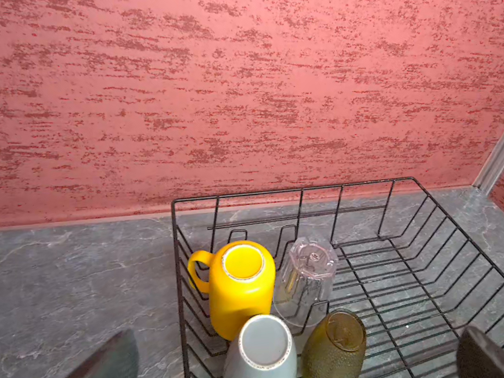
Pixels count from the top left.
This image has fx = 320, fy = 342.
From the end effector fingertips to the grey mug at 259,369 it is 24 cm.
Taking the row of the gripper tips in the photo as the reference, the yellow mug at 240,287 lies above it.
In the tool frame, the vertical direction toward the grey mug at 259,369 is down.
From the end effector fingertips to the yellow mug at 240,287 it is 29 cm.
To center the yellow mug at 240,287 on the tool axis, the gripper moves 6 cm left and 20 cm down.
